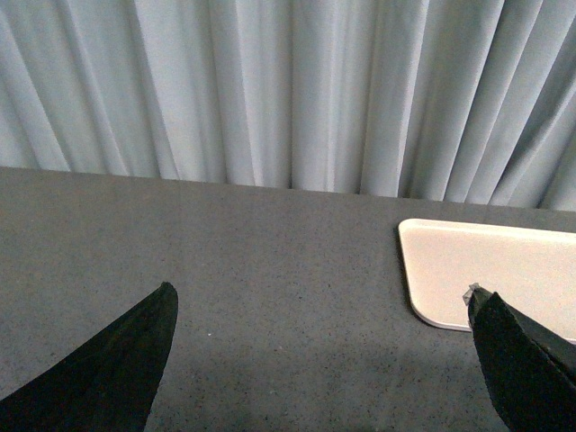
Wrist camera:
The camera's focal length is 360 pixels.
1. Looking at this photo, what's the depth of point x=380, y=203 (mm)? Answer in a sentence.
Point x=380, y=203 sits 672 mm from the camera.
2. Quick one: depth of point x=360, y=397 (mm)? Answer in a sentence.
Point x=360, y=397 lies at roughly 333 mm from the camera.
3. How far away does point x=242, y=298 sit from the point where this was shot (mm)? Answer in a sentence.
By my estimate, point x=242, y=298 is 443 mm from the camera.
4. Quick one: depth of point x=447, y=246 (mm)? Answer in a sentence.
From the viewpoint of this photo, point x=447, y=246 is 547 mm away.
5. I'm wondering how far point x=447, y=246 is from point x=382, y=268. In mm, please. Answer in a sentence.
distance from point x=382, y=268 to point x=447, y=246 is roughly 126 mm
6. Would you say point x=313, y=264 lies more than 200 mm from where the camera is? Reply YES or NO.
YES
